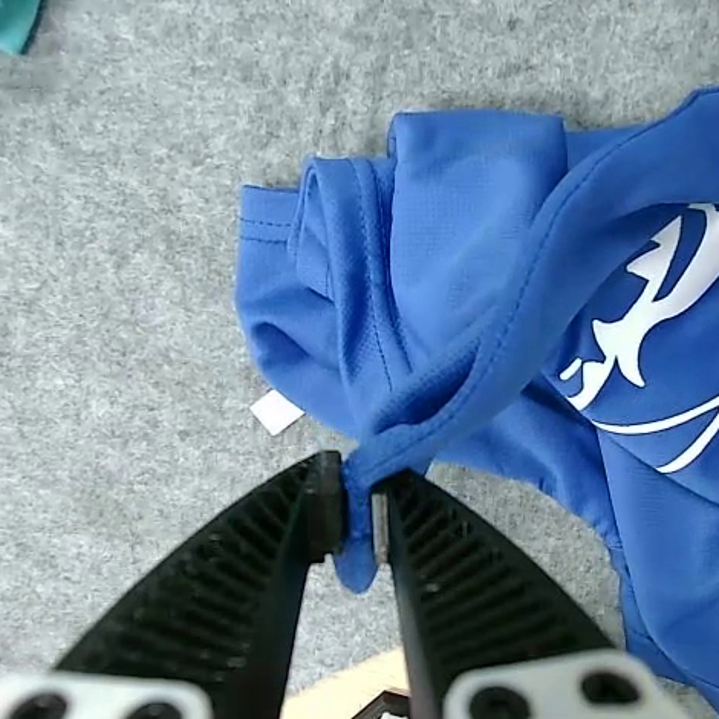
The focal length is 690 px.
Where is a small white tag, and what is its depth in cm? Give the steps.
Location: (276, 410)
Edges: (263, 396), (289, 426)
Span in the image = sqrt((289 - 263)^2 + (426 - 396)^2) = 40 px
Actual span: about 1.5 cm
Depth = focal length * actual span / span in the image = 690 * 1.5 / 40 = 25.9 cm
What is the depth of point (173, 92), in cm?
23.2
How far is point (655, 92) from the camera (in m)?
0.227
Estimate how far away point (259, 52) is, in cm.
22.8
